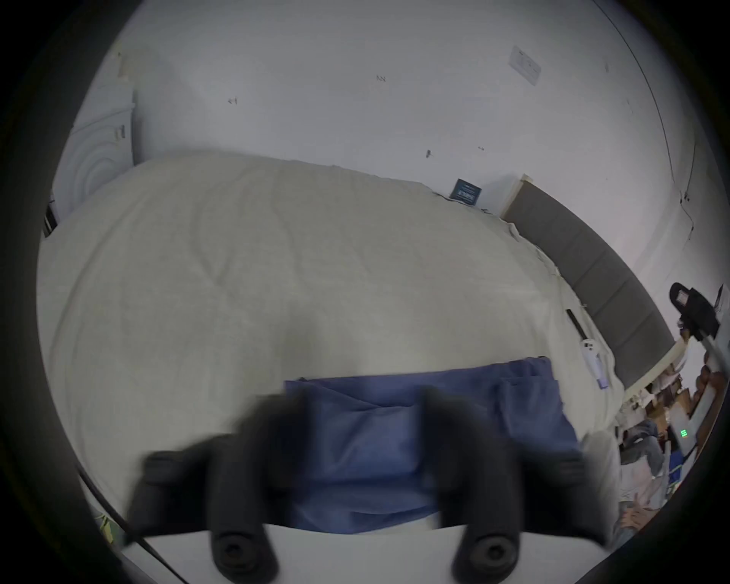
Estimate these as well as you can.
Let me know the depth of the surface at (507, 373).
Close to 29.1 centimetres.

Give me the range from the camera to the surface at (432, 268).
Estimated at 44.8 centimetres.

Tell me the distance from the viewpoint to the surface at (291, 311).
Depth: 27.7 centimetres.

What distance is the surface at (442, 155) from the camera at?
Approximately 92.1 centimetres.

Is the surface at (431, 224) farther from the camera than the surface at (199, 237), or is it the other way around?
The surface at (431, 224) is more distant.

